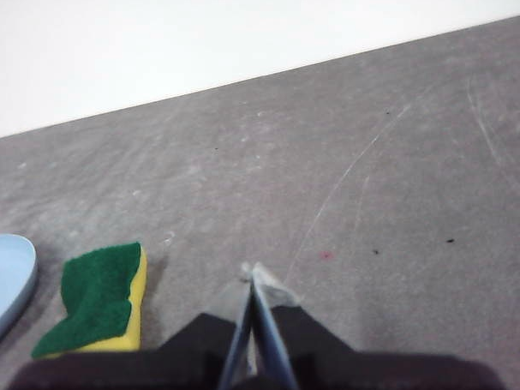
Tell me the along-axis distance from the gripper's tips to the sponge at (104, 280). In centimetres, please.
13.8
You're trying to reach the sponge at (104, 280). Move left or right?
left
